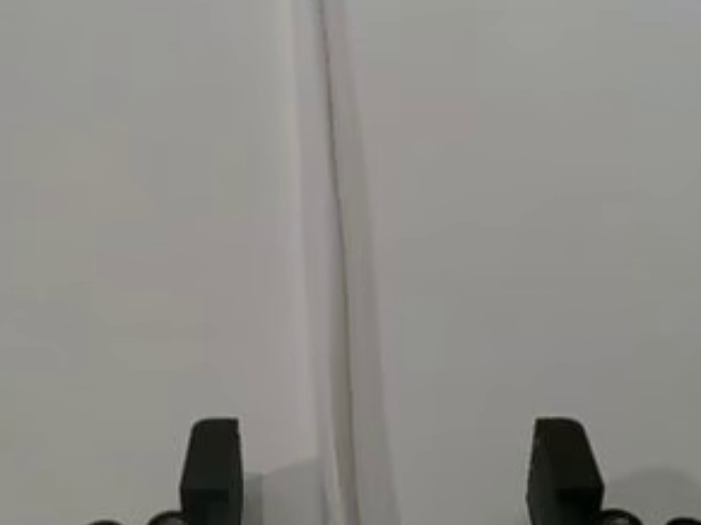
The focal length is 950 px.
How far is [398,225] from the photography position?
9.13 inches

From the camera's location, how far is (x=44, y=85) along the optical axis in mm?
247

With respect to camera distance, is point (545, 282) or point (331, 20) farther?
point (331, 20)

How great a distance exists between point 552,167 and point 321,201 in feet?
0.206

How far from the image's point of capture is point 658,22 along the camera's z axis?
0.945 feet

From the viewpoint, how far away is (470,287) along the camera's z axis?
221 millimetres

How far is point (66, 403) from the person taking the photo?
0.631 feet

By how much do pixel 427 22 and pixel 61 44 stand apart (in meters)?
0.103

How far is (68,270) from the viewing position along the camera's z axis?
0.214 metres

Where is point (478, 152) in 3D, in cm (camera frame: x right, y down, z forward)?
(3.3, -2.8, 25.0)

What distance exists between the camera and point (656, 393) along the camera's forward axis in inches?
8.05

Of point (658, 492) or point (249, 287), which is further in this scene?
point (249, 287)

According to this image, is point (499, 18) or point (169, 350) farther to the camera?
point (499, 18)

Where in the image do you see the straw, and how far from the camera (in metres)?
(331, 261), 0.217 metres

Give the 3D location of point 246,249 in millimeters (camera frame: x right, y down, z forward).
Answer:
(-24, -3, 223)

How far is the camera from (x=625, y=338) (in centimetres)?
21.3

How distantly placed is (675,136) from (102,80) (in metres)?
0.152

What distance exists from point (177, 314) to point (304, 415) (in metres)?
0.039
